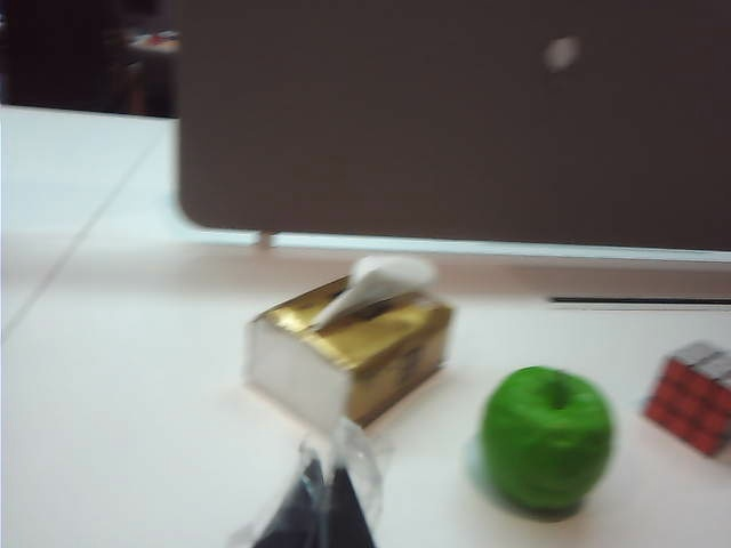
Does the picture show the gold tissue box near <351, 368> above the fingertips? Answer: yes
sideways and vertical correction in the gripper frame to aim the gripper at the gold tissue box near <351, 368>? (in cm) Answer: left: 0.8cm and down: 13.2cm
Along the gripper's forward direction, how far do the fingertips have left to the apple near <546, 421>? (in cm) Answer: 15.4cm
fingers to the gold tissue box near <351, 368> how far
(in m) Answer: 0.235m
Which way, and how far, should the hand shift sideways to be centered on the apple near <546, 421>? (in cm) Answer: right: 10.5cm
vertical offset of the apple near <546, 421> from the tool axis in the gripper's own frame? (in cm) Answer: down: 13.6cm
